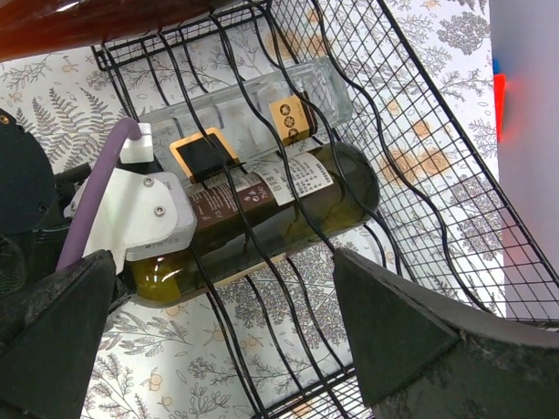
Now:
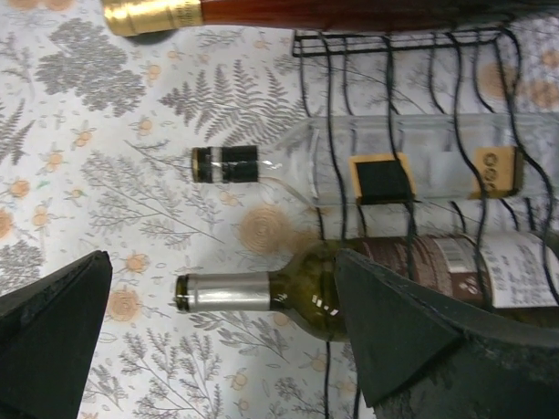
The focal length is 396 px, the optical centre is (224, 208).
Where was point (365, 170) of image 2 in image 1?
[188, 151]
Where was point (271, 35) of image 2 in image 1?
[75, 56]
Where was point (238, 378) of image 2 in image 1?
[153, 379]
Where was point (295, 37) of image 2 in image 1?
[96, 53]
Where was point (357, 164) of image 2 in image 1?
[178, 149]
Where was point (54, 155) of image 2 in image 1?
out of view
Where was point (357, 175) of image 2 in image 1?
[181, 158]
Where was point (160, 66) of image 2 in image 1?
out of view
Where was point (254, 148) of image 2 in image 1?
[87, 165]
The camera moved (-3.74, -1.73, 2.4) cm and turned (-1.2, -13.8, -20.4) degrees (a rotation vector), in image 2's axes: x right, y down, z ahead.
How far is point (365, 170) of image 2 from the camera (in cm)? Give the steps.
Match in image 1: (188, 151)
Lens distortion: small
With the camera's turn undone = (188, 151) rotated by (1.2, 13.8, 20.4) degrees = (306, 150)
Disparity in x = 306 − 365 = -59 px
Pixels from centre = 306 − 224 = 82 px
Depth = (focal length × move right − pixels from centre × move ahead) ÷ disparity = (396 × (-3.74) − 82 × 2.4) ÷ (-59) = (-1481.04 − 196.8) ÷ (-59) = -1677.84 ÷ (-59) = 28.4 cm
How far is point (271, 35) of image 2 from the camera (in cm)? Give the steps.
Match in image 1: (75, 56)
Lens distortion: small
With the camera's turn undone = (75, 56) rotated by (1.2, 13.8, 20.4) degrees = (234, 28)
Disparity in x = 234 − 271 = -37 px
Pixels from centre = 234 − 224 = 10 px
Depth = (focal length × move right − pixels from centre × move ahead) ÷ disparity = (396 × (-3.74) − 10 × 2.4) ÷ (-37) = (-1481.04 − 24) ÷ (-37) = -1505.04 ÷ (-37) = 40.7 cm
